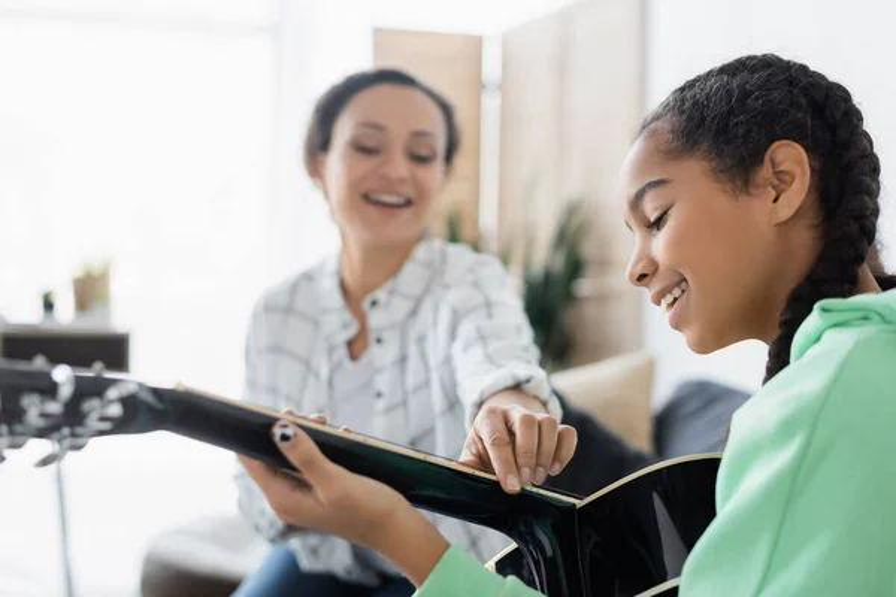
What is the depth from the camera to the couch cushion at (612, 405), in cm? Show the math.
Edges: (550, 380), (653, 380)
True size parallel to the image plane ≈ 26.4 cm
Size in pixels = 653 - 550 = 103 px
Focal length ≈ 1010 px
Depth = focal length × true size / size in pixels = 1010 × 26.4 / 103 = 258.9 cm
